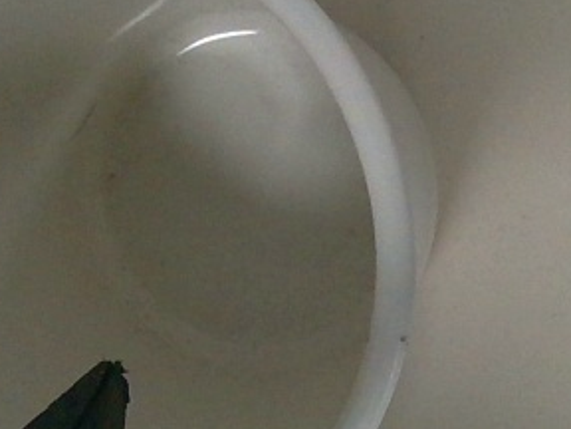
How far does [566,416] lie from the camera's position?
173 millimetres

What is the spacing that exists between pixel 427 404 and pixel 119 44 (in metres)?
0.109

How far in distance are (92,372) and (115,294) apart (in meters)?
0.094

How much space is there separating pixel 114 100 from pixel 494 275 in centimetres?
9.7

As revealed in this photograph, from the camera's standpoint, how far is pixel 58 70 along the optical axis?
174 millimetres

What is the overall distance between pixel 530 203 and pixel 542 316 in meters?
0.025

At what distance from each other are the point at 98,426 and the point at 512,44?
117 mm

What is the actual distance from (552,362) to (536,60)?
67mm

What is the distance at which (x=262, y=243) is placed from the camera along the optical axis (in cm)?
18.3

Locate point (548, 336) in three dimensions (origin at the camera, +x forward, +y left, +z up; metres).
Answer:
(0.172, -0.058, -0.027)

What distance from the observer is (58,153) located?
0.183 metres

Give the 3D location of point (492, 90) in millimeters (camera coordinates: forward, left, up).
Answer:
(167, -45, 27)

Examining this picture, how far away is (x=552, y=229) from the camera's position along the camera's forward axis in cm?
16.8

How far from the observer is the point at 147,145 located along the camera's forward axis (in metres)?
0.189

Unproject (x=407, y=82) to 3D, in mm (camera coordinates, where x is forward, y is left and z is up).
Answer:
(172, -27, 29)

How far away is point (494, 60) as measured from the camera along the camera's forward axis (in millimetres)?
166

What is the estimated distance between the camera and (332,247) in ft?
0.587

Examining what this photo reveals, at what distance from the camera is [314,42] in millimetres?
98
